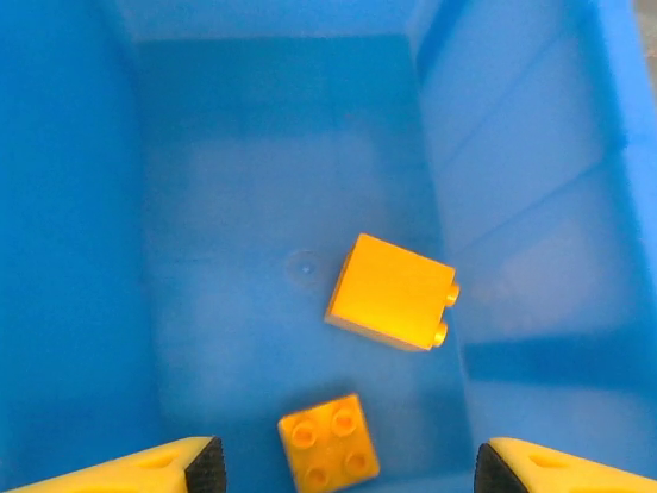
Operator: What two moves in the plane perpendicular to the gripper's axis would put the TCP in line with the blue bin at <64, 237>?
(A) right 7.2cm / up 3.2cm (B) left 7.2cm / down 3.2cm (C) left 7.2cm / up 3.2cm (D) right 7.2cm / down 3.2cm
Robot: C
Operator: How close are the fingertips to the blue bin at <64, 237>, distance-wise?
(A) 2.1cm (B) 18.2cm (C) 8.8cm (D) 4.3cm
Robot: C
